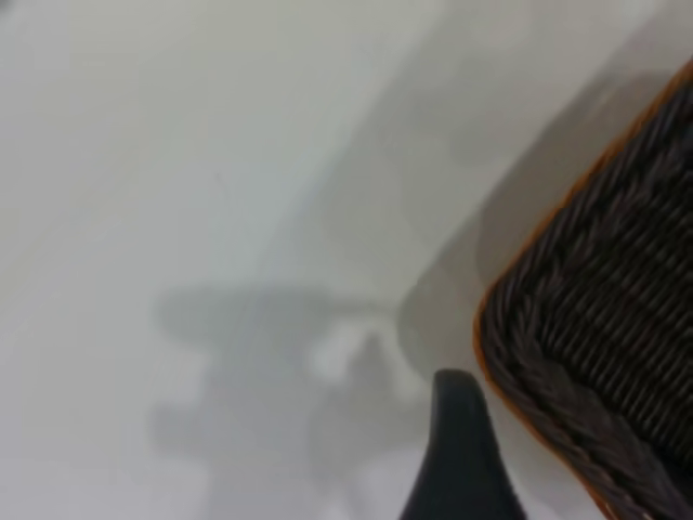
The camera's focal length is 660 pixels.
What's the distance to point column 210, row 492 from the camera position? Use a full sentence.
From where the picture was taken, point column 210, row 492 is about 0.389 metres away.
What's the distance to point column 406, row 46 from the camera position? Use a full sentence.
From where the picture was taken, point column 406, row 46 is about 0.418 metres away.
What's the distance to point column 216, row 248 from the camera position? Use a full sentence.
From where the picture was taken, point column 216, row 248 is about 0.399 metres away.
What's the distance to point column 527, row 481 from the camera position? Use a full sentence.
From where the picture was taken, point column 527, row 481 is about 0.409 metres away.
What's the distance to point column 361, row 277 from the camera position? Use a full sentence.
From where the picture was taken, point column 361, row 277 is about 0.407 metres away.
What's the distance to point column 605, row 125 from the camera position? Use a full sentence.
From where the picture was taken, point column 605, row 125 is about 0.424 metres away.
